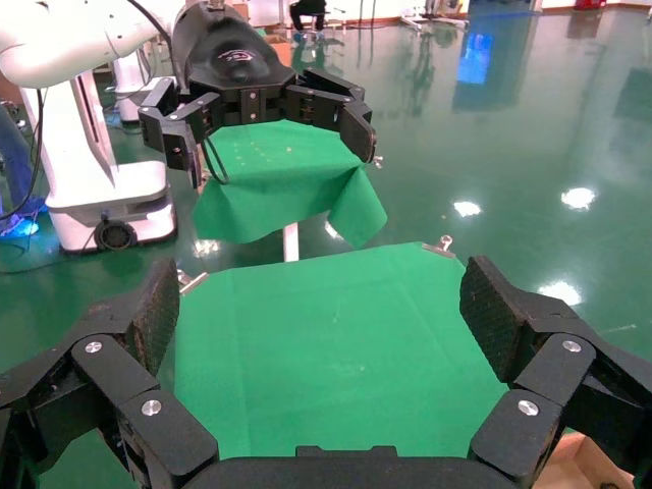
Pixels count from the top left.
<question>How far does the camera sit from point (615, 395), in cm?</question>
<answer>Roughly 9.7 cm.</answer>
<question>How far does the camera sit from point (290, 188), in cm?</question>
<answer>Roughly 130.0 cm.</answer>
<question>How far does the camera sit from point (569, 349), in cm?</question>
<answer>Roughly 10.1 cm.</answer>
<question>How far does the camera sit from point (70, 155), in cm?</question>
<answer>Roughly 161.8 cm.</answer>
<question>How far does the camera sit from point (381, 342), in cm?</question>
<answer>Roughly 73.6 cm.</answer>
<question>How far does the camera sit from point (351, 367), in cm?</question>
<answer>Roughly 69.0 cm.</answer>
